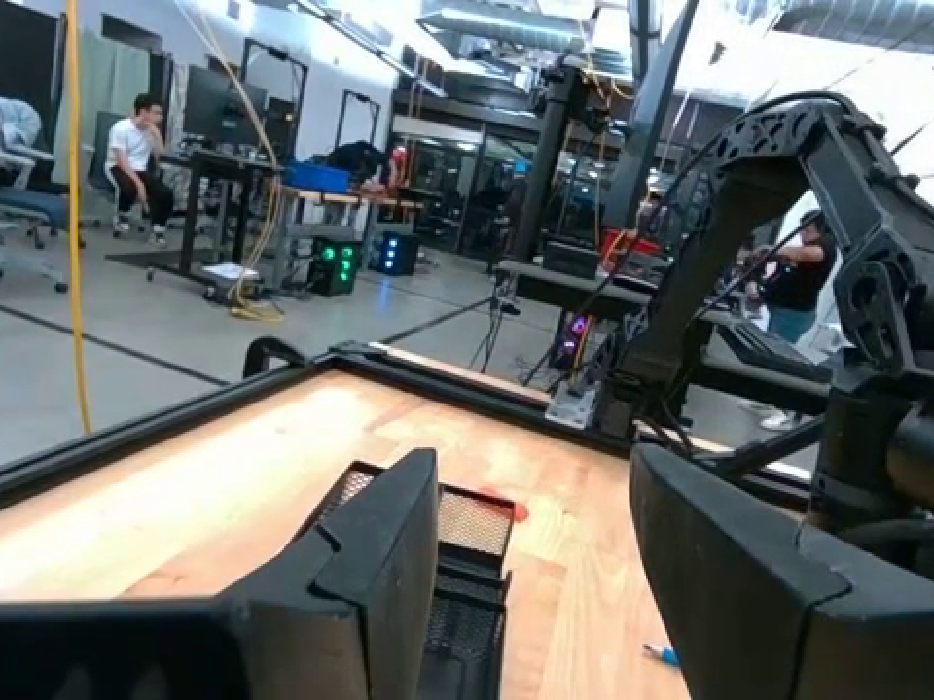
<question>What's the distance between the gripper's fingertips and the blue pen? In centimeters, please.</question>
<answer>36.1 cm</answer>
